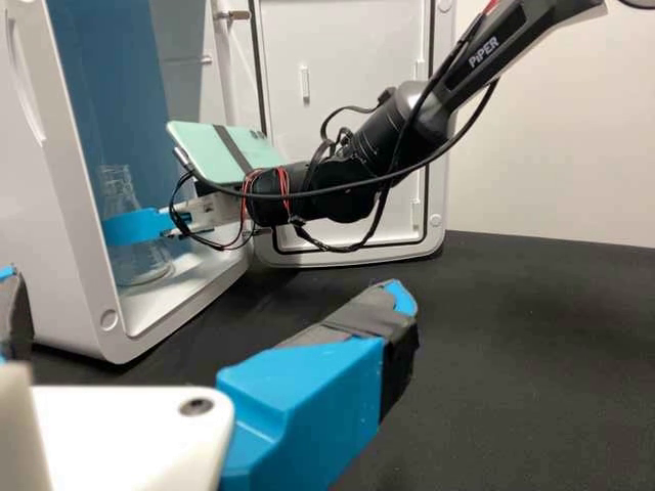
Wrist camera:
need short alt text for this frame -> Black robot arm gripping a glass flask in an open white cabinet
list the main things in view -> robot arm, phone, glass flask, white cabinet with open door, blue gripper fingers, black tabletop
From where this photo was taken, how far away is the flask near x=139, y=264? -> 54.9 centimetres or so.
Estimate the distance between the camera and pixel x=100, y=353. -> It's roughly 41.2 centimetres from the lens.
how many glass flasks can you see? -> one
